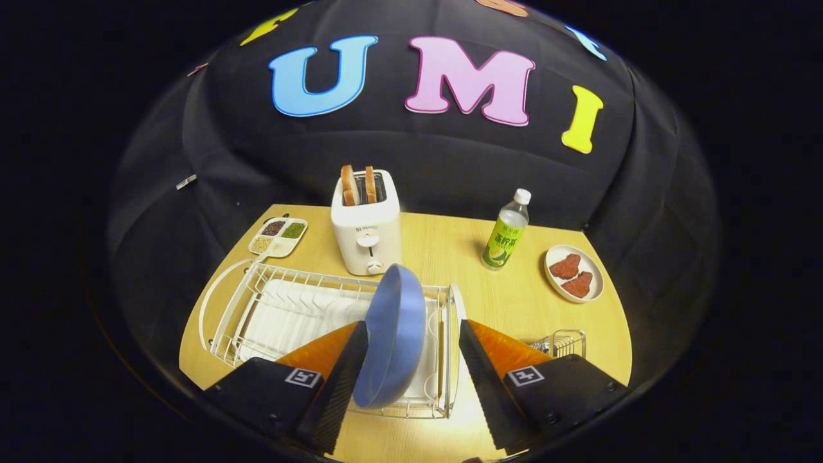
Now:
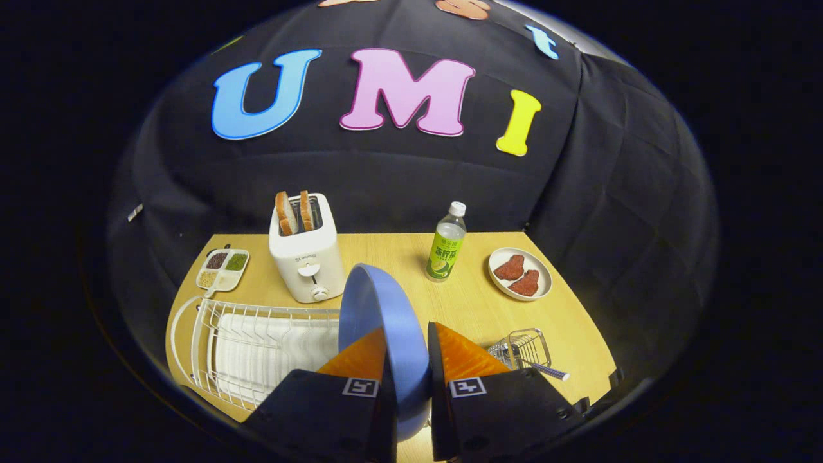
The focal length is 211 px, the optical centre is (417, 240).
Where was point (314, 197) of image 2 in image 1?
[378, 173]
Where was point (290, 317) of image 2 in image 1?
[339, 288]
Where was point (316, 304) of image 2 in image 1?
[368, 277]
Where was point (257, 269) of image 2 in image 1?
[313, 239]
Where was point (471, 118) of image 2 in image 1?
[536, 109]
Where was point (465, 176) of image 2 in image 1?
[529, 167]
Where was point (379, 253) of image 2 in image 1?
[437, 235]
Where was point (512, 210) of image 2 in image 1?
[573, 208]
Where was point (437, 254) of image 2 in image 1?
[496, 241]
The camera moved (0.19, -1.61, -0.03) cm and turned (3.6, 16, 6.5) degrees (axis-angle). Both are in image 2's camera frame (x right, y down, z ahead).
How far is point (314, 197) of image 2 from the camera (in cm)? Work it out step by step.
Same point in image 1: (378, 173)
Lens distortion: too large to triangulate
Depth ≈ 42.0 cm
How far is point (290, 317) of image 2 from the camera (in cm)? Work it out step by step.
Same point in image 1: (339, 288)
Lens distortion: too large to triangulate
Depth ≈ 31.5 cm
